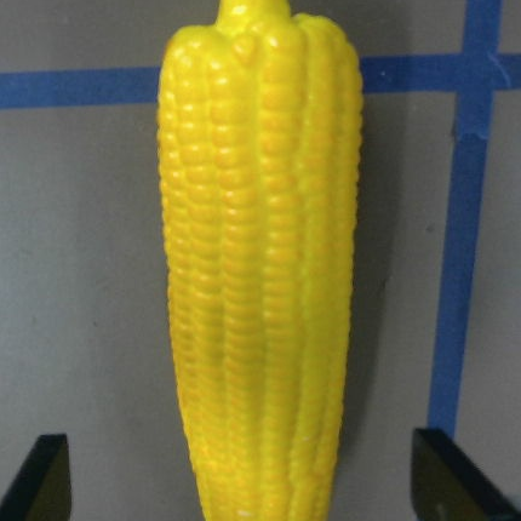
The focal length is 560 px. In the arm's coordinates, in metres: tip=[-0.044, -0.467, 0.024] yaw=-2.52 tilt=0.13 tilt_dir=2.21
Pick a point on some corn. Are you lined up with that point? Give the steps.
Corn: at (261, 93)
Spot straight below the gripper: (236, 444)
Gap right in the picture ~ 0.003 m
Gap up in the picture ~ 0.096 m
Picture right, in the arm's axes = (cos(yaw), sin(yaw)) = (cos(-2.52), sin(-2.52)) = (-0.813, -0.582)
Picture up, in the arm's axes = (-sin(yaw), cos(yaw)) = (0.582, -0.813)
Move = gap right * picture right + gap up * picture up = 0.003 * (-0.813, -0.582) + 0.096 * (0.582, -0.813) = (0.053, -0.080) m
Target = tip + move = (-0.044, -0.467) + (0.053, -0.080) = (0.009, -0.547) m
Distance to move = sqrt(0.053**2 + (-0.080)**2) = 0.096 m
Lined up (within 0.02 m)? 0.096 >= 0.02, so no
